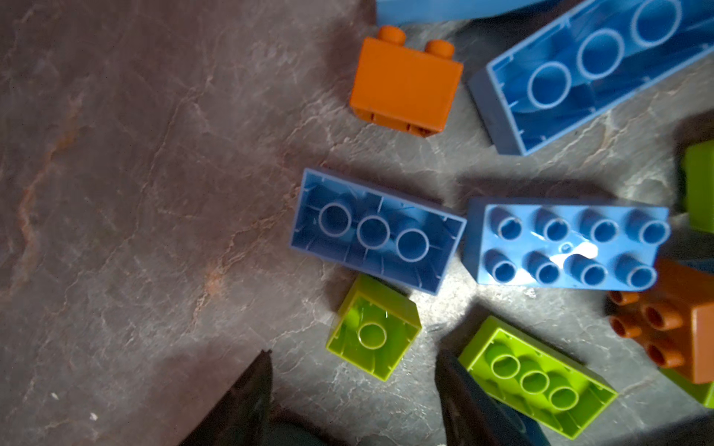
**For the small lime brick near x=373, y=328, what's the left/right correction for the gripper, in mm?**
10 mm to the right

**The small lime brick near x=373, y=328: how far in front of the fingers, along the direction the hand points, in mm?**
21 mm

